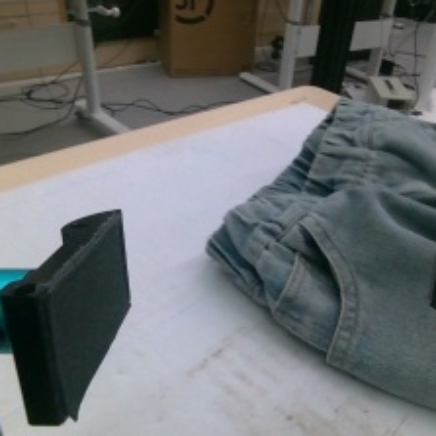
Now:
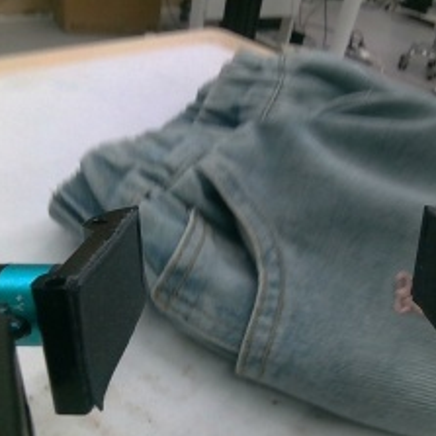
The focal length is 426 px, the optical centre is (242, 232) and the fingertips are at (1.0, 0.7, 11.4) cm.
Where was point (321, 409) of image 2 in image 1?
[382, 389]
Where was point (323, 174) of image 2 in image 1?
[389, 231]
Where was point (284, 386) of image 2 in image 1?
[357, 374]
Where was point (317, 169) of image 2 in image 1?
[385, 227]
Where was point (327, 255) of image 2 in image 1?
[390, 289]
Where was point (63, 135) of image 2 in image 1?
[206, 191]
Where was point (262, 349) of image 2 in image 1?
[342, 352]
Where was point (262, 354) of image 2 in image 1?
[342, 356]
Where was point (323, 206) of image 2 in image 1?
[388, 254]
